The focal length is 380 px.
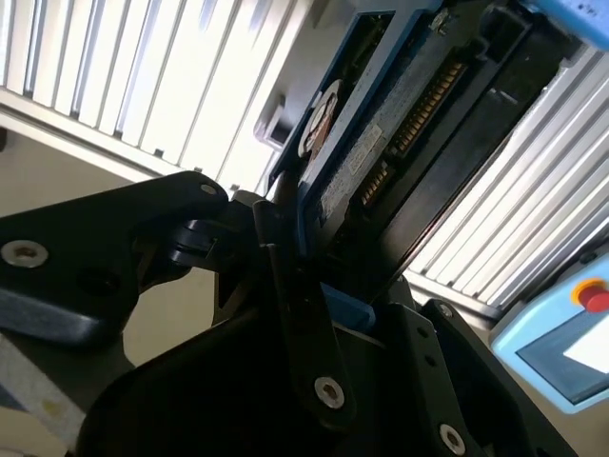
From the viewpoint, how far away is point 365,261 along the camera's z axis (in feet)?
0.348

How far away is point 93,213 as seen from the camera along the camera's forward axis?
0.253ft

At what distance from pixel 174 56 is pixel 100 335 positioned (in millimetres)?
323

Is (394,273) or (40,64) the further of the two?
(40,64)

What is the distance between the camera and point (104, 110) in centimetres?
34.5

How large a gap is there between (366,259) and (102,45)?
1.086 feet

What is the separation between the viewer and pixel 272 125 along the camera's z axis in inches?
13.40

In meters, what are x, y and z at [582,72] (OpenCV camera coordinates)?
(0.251, -0.144, 0.336)

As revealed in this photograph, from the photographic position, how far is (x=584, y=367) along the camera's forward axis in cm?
47.5

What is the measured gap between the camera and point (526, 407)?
87mm

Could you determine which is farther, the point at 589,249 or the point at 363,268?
the point at 589,249

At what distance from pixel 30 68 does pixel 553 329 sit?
0.604 metres

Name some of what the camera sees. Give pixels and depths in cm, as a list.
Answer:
- red button [595,299]: 39.3 cm
- disk [381,143]: 10.5 cm

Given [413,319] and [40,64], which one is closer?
[413,319]

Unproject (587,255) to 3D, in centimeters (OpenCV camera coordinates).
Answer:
(32.1, 2.7, 42.3)

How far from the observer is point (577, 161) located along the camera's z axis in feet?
1.241

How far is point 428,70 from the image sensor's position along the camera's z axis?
0.314 feet

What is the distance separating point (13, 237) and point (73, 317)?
1.9cm
